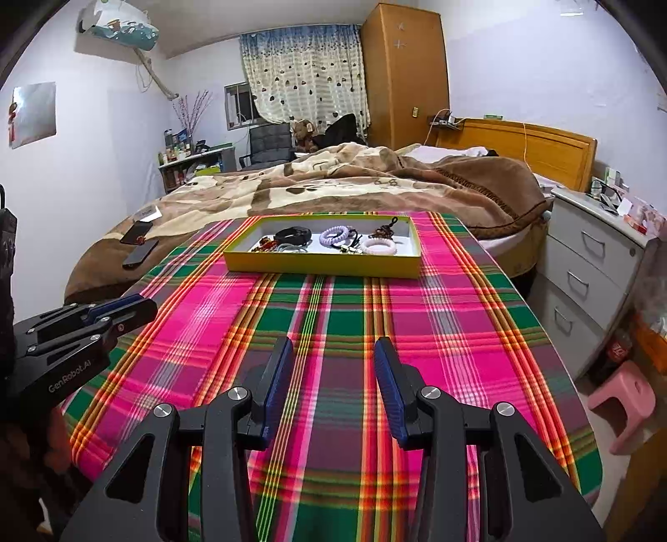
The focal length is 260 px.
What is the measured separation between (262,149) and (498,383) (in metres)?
2.766

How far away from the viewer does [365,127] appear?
2.383 meters

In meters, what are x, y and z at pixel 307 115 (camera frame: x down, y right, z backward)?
(-1.749, -0.254, -2.328)

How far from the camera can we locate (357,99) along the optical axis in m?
2.229

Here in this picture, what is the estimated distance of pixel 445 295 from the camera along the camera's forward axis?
0.286m

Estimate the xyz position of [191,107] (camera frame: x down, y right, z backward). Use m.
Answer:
(-1.913, -1.558, -2.058)

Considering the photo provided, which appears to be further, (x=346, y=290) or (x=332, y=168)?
(x=332, y=168)

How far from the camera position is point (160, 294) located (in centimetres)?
32.7

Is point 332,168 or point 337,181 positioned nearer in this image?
point 337,181

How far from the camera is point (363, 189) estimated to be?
0.907 m

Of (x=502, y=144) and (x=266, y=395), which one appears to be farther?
(x=502, y=144)

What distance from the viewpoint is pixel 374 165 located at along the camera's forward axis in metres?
1.294

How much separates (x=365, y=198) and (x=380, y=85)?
1.756m

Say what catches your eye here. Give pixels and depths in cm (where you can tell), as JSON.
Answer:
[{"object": "brown blanket", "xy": [375, 183], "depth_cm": 100.9}, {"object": "wooden wardrobe", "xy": [404, 75], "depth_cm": 153.8}, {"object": "pink stool", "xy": [625, 400]}, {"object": "grey nightstand", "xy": [591, 267]}, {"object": "plaid cloth", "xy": [333, 333], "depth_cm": 25.0}, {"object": "patterned curtain", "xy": [304, 75], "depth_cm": 206.7}]

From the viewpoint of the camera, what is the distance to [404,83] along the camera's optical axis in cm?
157.7

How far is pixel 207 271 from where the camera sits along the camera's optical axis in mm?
377

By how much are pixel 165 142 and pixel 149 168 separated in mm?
463

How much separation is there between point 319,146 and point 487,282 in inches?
94.17
